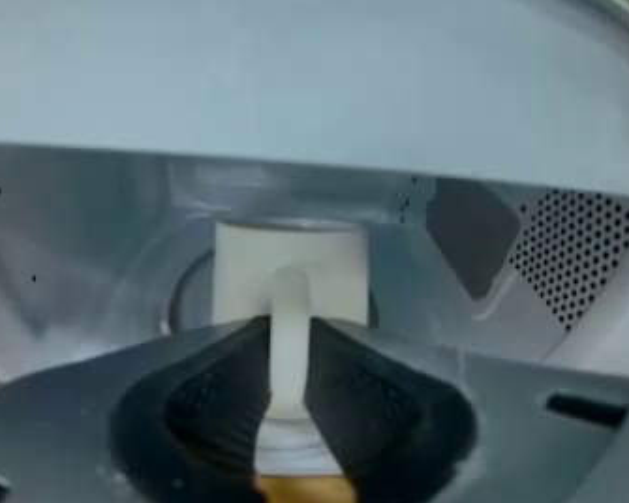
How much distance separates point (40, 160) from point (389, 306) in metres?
0.280

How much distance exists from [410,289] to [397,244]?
6.3cm

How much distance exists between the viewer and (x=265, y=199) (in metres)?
0.336

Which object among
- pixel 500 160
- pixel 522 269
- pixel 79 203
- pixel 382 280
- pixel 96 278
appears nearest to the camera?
pixel 500 160

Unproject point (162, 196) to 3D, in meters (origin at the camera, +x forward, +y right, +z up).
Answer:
(0.298, -0.177, 0.059)

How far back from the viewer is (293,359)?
0.370 feet

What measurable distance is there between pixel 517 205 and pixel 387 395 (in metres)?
0.142

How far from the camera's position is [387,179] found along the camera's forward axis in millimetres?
325

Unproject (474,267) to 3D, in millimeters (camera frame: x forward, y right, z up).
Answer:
(196, 114, -15)

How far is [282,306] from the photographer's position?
0.113 metres

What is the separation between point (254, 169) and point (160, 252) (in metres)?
0.142

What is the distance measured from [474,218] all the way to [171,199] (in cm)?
31.4

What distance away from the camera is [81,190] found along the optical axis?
0.585 feet

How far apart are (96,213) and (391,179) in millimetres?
310

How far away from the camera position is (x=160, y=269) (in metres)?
0.247

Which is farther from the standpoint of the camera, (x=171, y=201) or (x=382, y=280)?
(x=171, y=201)

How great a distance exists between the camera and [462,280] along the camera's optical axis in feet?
0.685

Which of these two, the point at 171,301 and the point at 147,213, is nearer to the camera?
the point at 171,301

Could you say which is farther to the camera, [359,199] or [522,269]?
[359,199]

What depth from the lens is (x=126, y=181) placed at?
0.242m

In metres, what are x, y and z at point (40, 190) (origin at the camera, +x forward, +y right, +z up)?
(0.126, -0.167, 0.027)

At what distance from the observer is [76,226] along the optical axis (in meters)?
0.178

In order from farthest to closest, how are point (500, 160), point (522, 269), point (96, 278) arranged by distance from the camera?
point (96, 278) → point (522, 269) → point (500, 160)
